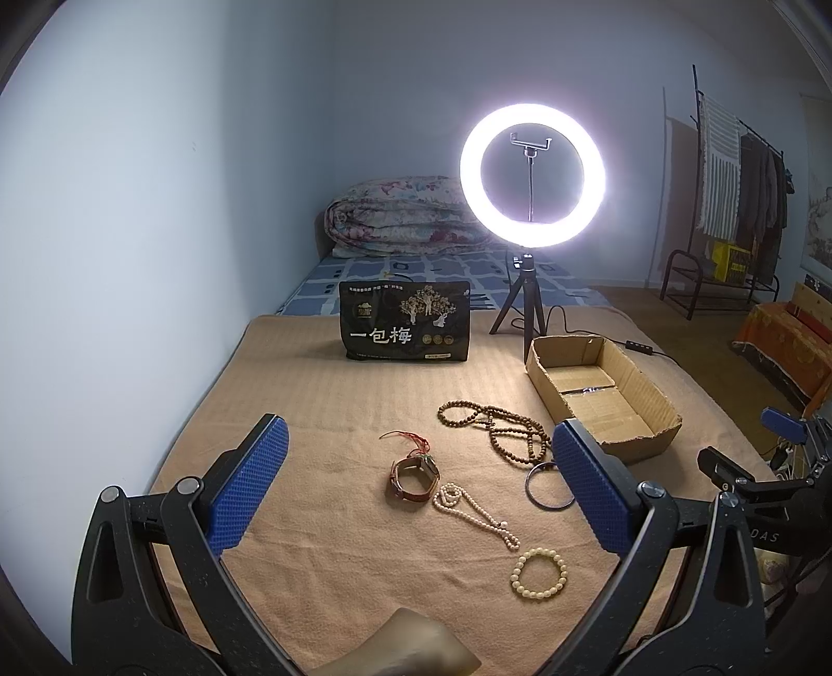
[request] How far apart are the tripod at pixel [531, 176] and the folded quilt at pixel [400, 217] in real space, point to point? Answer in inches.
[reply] 32.8 in
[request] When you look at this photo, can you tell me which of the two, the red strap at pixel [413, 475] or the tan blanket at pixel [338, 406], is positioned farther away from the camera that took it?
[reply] the tan blanket
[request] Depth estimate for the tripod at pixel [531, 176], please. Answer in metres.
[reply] 0.491 m
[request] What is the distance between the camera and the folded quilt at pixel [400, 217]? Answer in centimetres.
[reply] 125.6 cm
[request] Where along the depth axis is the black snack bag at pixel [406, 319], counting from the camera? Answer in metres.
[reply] 0.578 m
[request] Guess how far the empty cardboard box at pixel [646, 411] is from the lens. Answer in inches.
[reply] 15.9 in
